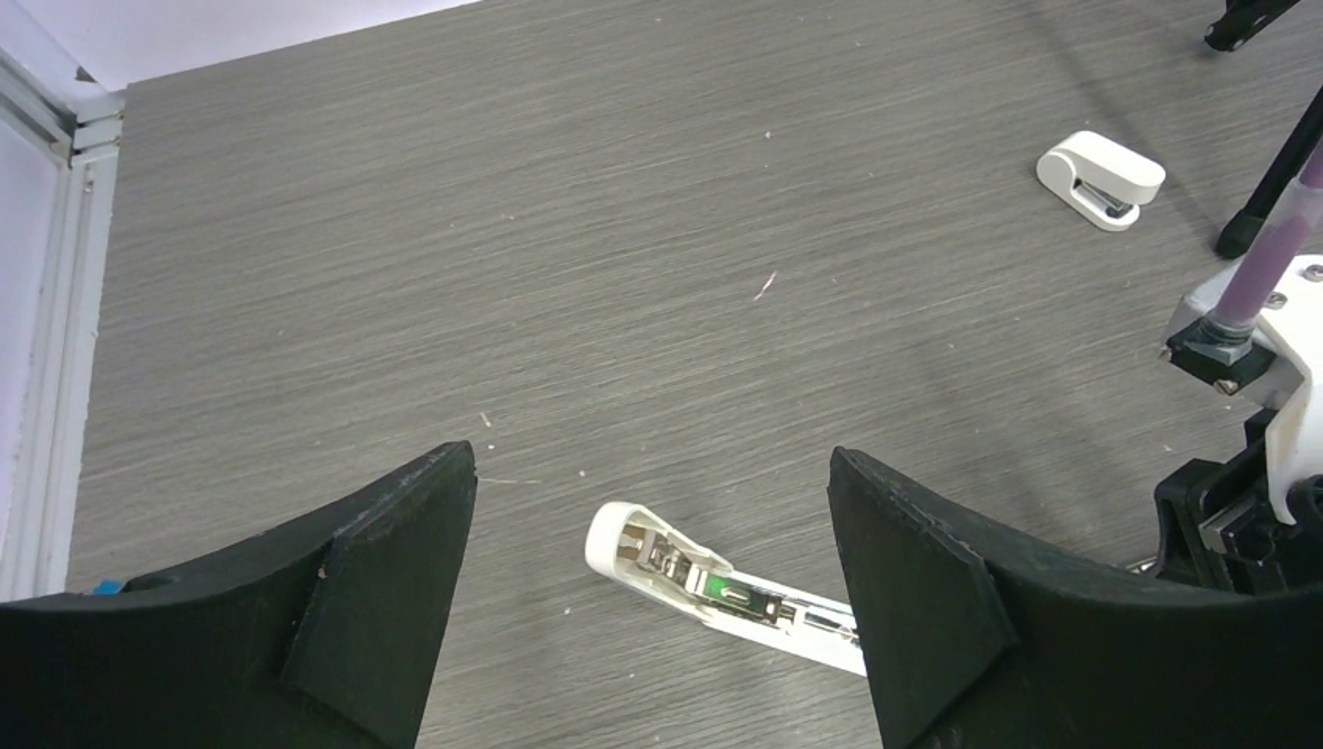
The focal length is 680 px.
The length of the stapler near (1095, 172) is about 60mm.
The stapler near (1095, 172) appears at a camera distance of 400mm.
